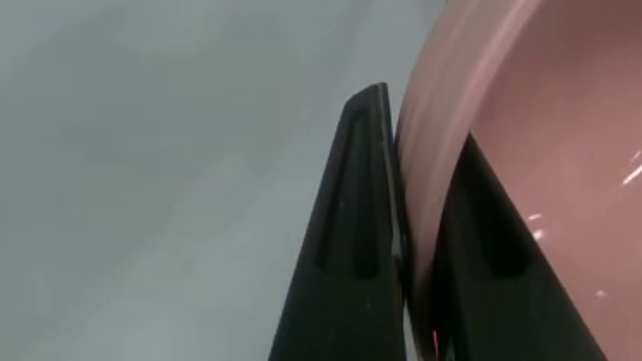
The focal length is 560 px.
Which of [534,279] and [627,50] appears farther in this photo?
[627,50]

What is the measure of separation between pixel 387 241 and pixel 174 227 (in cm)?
21.1

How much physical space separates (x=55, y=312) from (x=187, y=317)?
0.10 m

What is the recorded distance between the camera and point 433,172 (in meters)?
0.08

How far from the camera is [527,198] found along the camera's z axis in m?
0.14

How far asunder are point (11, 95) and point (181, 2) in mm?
59

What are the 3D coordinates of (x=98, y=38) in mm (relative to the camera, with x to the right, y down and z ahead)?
(-69, -45, 177)

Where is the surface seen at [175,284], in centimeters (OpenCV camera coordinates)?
(-7.6, 5.4, 30.8)

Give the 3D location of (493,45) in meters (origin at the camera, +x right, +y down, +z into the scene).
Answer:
(0.024, -0.018, 0.074)

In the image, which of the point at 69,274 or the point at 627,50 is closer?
the point at 627,50

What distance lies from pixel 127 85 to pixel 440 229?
14.7cm

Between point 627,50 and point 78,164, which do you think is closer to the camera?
point 627,50

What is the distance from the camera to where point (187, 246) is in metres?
0.29

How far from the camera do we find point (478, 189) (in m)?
0.09

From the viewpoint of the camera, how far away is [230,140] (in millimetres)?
257

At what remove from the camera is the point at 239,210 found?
30.2cm

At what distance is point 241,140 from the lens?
262 millimetres

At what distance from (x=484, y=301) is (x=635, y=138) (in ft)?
0.34

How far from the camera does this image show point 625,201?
15.0cm

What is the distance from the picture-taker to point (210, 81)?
223mm

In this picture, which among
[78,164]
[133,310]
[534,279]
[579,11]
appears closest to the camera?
[534,279]

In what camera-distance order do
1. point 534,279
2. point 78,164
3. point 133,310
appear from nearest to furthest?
point 534,279 → point 78,164 → point 133,310

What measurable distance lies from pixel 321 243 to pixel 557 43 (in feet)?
0.28
